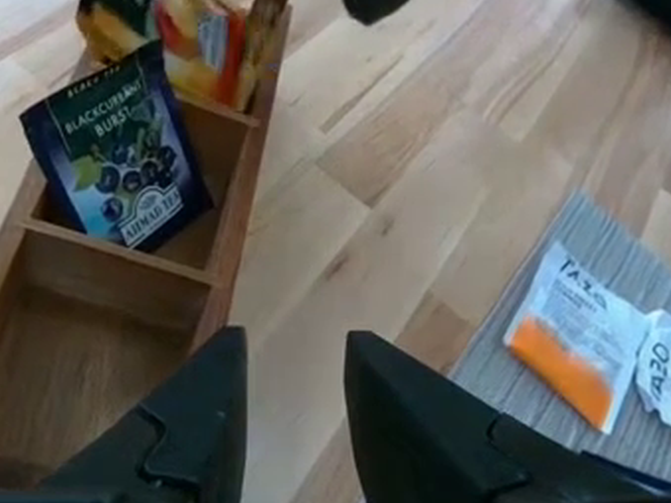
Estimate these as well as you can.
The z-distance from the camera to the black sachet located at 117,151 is 0.224 m.
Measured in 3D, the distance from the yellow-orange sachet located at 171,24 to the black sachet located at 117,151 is 0.064 m.
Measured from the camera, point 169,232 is 0.250 m away.
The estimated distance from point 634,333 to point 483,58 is 0.196 m.
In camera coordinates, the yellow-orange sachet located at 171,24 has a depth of 0.253 m.
